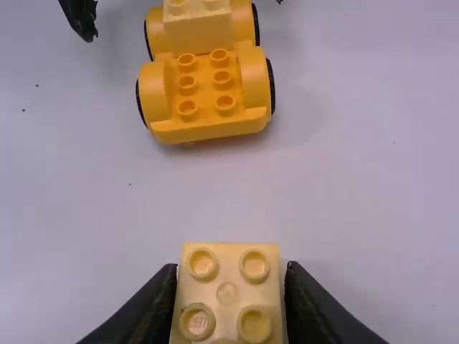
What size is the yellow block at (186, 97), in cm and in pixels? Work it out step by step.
Real size ≈ 5.5 cm
Edge pixels: (141, 104), (269, 86)
Size in the image = sqrt((269 - 141)^2 + (104 - 86)^2) = 129 px
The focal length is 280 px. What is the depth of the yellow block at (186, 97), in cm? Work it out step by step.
Depth = focal length * real size / size in the image = 280 * 5.5 / 129 = 11.9 cm
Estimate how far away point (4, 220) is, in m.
0.129
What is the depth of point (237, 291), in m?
0.083
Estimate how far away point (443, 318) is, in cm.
9.3
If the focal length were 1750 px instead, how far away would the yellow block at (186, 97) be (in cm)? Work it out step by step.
Depth = focal length * real size / size in the image = 1750 * 5.5 / 129 = 74.6 cm
